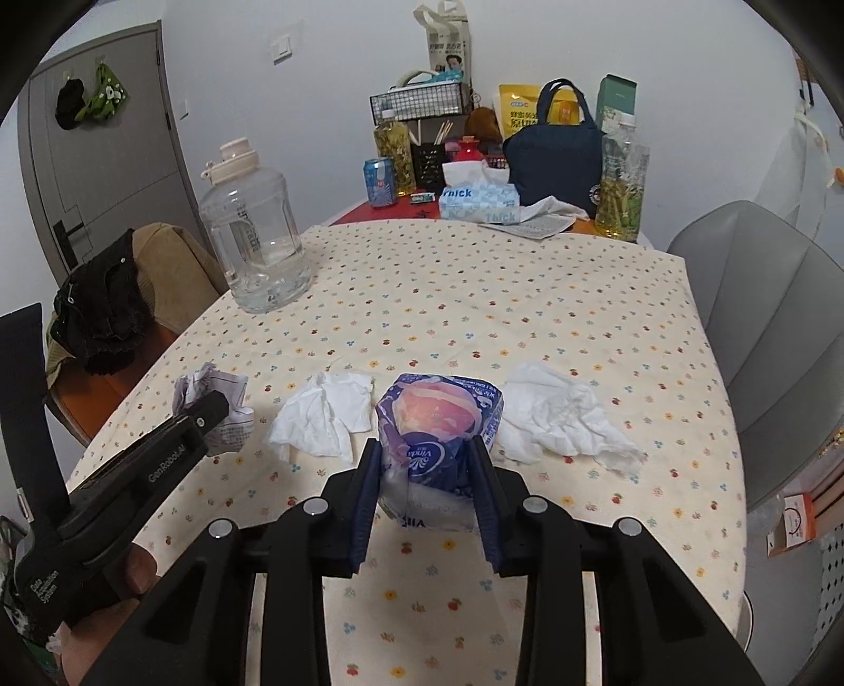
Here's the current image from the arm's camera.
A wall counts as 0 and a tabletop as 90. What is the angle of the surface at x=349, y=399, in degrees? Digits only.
72

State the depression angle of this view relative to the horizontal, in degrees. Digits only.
40

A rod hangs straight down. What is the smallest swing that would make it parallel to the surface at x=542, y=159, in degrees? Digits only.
8

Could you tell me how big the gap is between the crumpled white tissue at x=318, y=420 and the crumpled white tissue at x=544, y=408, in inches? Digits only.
3.7

